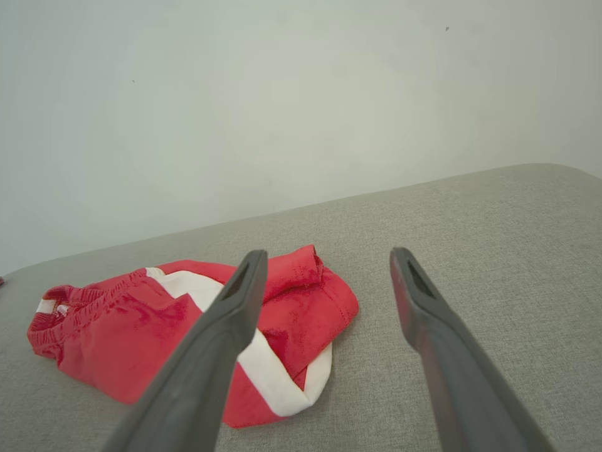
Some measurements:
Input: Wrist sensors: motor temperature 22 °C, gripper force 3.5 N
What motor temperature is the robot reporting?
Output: 22 °C
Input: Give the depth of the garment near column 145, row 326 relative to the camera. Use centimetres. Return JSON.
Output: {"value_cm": 26.1}
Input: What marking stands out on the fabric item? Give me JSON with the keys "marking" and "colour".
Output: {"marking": "wide stripe-like bands", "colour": "white"}
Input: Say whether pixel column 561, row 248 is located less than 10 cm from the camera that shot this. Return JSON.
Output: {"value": false}
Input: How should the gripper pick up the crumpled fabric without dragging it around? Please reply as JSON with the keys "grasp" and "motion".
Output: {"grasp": "pinch a raised fold gently between the two fingers", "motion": "lift slowly straight up so it doesn't drag"}
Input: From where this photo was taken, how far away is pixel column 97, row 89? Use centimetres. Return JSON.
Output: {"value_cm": 61.9}
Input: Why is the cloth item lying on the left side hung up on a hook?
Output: It isn't hung up; it's lying crumpled on the flat grey surface.
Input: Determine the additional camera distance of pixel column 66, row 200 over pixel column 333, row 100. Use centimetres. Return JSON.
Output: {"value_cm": 16.8}
